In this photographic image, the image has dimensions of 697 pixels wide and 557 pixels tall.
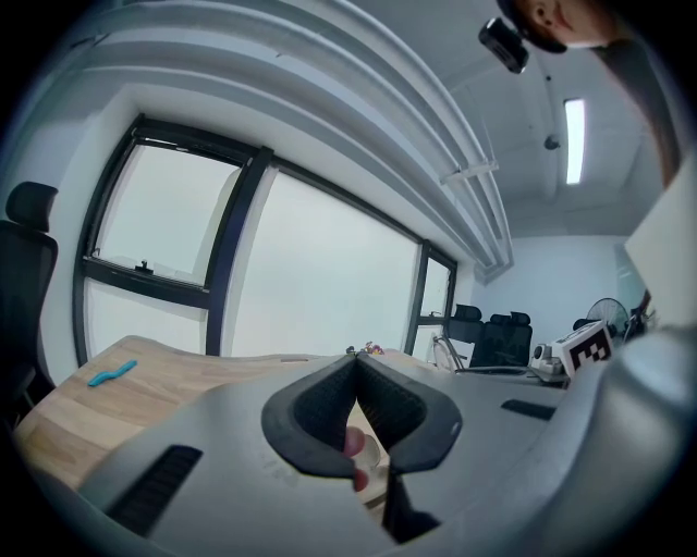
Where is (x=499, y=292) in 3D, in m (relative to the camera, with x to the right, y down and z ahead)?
(2.582, 0.272, 2.269)

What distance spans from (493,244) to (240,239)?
2668 mm

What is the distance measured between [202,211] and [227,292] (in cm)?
45.6

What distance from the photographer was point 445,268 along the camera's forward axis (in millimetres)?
2066

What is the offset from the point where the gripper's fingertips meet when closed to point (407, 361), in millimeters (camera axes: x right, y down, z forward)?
(313, 425, 721)

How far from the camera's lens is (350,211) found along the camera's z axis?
1.22 m

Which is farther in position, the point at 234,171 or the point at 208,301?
the point at 234,171

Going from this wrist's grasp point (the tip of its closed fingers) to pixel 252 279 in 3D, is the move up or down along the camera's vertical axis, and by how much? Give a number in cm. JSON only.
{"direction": "up", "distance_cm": 3.9}

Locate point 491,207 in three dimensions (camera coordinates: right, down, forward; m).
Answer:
(1.225, -0.602, 1.102)

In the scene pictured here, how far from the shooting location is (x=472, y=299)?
197.7 cm

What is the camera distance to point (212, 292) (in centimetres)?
66.4

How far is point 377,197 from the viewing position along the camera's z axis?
112.8 centimetres

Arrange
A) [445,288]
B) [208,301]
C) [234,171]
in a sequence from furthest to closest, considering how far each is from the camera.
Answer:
[445,288], [234,171], [208,301]

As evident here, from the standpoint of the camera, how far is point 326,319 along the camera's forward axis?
1.14 metres

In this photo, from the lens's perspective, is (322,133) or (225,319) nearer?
(322,133)

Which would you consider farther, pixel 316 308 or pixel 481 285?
pixel 481 285

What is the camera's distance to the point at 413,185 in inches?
45.01

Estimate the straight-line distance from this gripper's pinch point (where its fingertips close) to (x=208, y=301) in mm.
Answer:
899

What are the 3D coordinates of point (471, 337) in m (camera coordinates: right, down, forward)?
(1.281, 0.654, 1.458)

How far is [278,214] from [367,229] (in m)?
0.70

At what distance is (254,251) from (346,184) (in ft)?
2.45

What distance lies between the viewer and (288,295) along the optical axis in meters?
0.99

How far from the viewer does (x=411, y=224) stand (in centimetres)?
144.2

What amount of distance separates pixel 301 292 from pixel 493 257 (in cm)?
285.7

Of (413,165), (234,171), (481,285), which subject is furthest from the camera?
(481,285)

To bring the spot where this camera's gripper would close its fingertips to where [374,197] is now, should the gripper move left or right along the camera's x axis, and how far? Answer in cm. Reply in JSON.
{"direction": "right", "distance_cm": 16.8}

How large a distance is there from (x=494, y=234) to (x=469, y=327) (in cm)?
115.8
